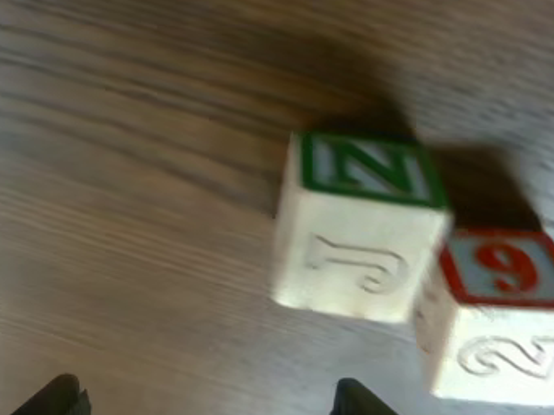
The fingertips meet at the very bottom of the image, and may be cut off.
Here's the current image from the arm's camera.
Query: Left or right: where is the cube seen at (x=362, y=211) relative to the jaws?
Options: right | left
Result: right
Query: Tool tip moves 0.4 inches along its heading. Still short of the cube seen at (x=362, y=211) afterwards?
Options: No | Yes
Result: Yes
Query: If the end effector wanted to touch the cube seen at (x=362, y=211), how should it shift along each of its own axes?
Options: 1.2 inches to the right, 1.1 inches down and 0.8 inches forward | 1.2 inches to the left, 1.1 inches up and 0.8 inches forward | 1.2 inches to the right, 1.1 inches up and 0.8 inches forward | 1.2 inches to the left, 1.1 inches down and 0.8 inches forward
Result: 1.2 inches to the right, 1.1 inches up and 0.8 inches forward
